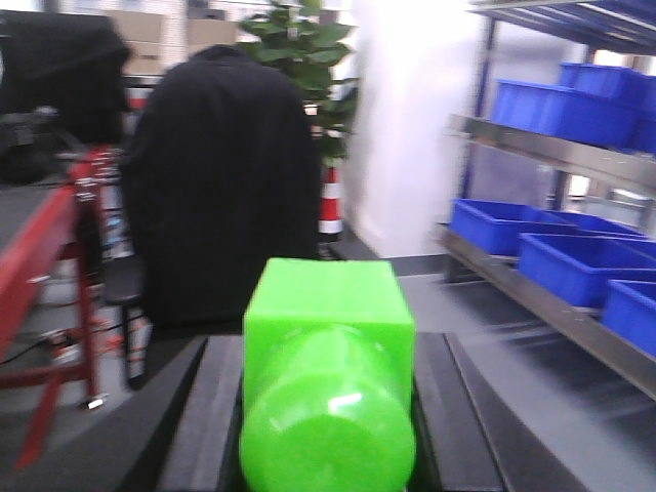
Ranking the spot at <436, 333> and the spot at <78, 30> by depth, the farther comes out as the spot at <78, 30>.
Out of the spot at <508, 323> and the spot at <104, 428>, the one further from the camera is the spot at <508, 323>.
From the lens, the bright green block located at <328, 297> is about 0.3 feet away.
By my estimate, the spot at <190, 189> is 4.4 feet from the camera.
